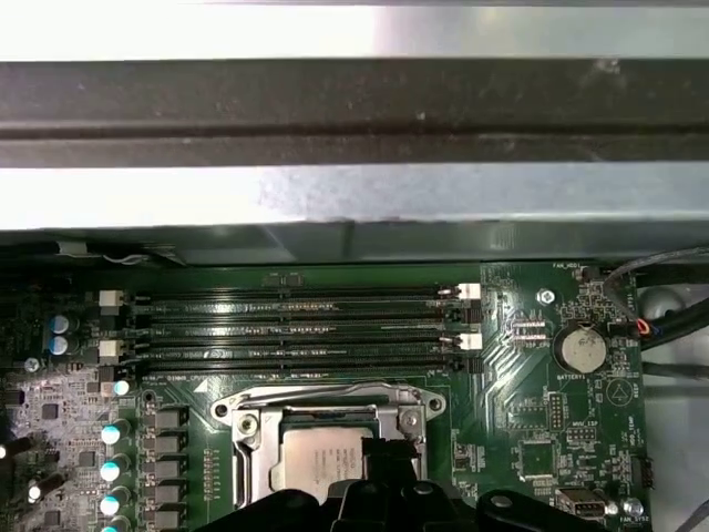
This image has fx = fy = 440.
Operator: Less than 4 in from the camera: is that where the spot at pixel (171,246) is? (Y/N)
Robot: N
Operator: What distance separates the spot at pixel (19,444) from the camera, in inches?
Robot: 7.3 in
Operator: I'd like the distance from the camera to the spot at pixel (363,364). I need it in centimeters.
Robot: 19.3 cm
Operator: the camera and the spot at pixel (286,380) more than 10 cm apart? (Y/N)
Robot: Y
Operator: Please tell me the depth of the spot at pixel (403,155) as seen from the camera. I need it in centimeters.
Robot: 5.0 cm
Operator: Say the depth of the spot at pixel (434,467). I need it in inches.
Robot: 7.6 in
